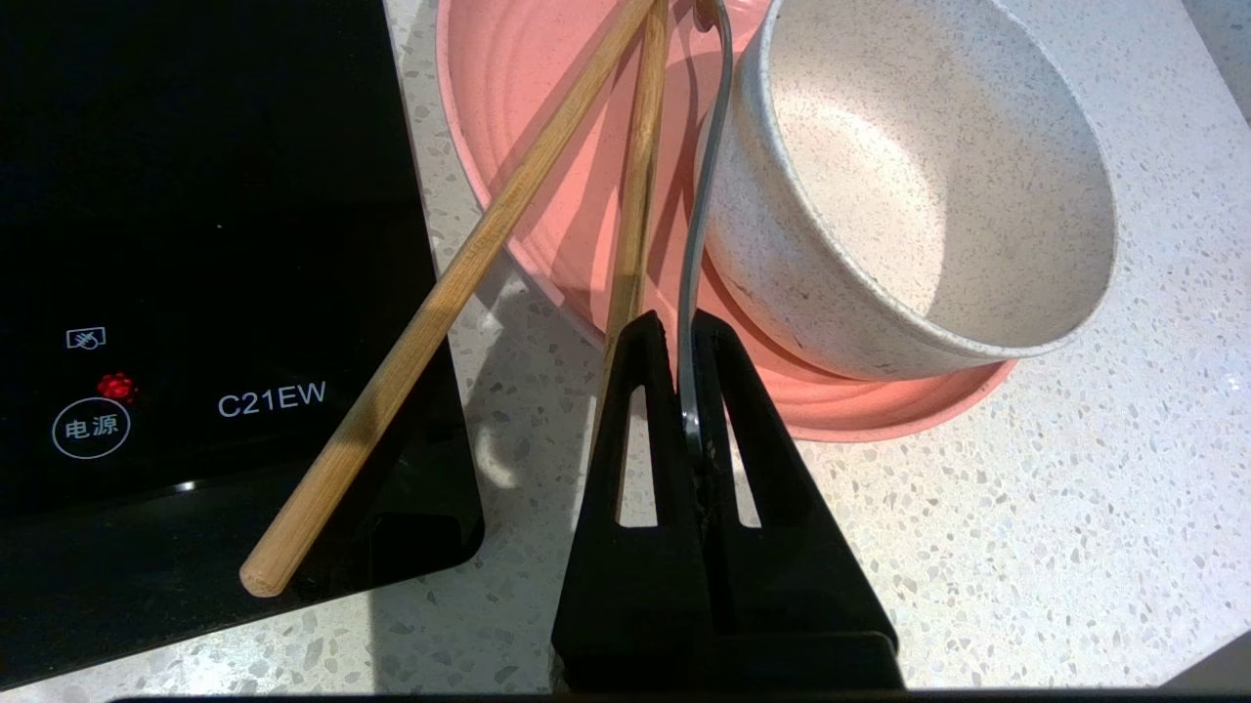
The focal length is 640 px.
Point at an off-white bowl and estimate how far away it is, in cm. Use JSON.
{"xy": [914, 227], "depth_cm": 20.8}
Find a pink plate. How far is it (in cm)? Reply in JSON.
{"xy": [519, 45], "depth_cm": 17.5}
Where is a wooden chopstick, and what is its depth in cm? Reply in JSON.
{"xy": [280, 550], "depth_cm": 11.9}
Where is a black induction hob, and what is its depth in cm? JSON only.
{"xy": [219, 267], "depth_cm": 14.6}
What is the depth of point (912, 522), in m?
0.19
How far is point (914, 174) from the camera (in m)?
0.21
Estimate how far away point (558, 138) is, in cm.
16.1
